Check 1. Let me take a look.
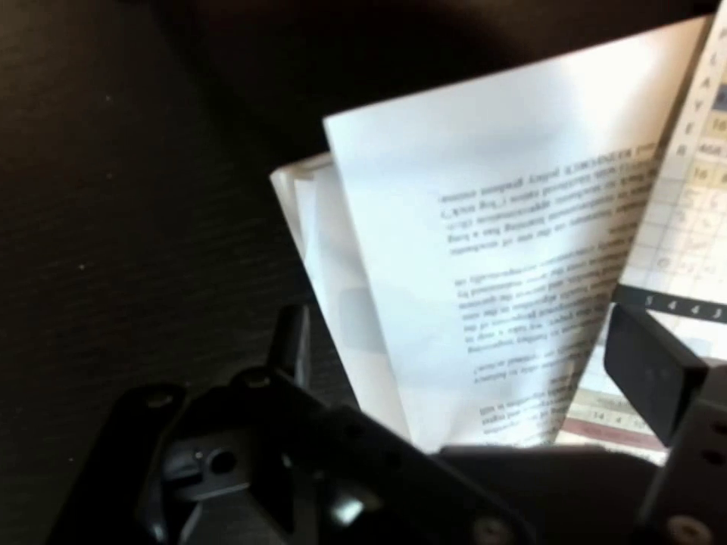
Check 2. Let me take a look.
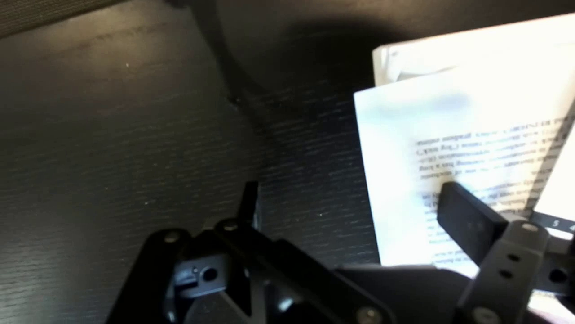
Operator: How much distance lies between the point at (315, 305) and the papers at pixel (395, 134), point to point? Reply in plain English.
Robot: Around 4.0 inches, point to point.
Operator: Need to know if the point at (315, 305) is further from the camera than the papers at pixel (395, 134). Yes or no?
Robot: no
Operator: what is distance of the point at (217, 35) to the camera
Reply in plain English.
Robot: Close to 5.9 inches.
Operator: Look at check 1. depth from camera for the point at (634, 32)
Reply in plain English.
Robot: Around 5.8 inches.
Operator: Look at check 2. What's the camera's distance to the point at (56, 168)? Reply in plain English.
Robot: Estimated at 7.3 inches.
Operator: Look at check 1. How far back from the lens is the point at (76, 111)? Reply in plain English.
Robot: The depth is 6.2 inches.
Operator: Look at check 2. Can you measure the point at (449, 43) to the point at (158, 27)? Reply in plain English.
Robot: It comes to 5.0 inches.
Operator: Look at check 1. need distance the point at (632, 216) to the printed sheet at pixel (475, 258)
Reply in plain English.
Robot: My estimate is 1.8 inches.
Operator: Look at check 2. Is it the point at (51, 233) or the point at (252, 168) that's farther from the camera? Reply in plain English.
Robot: The point at (51, 233).
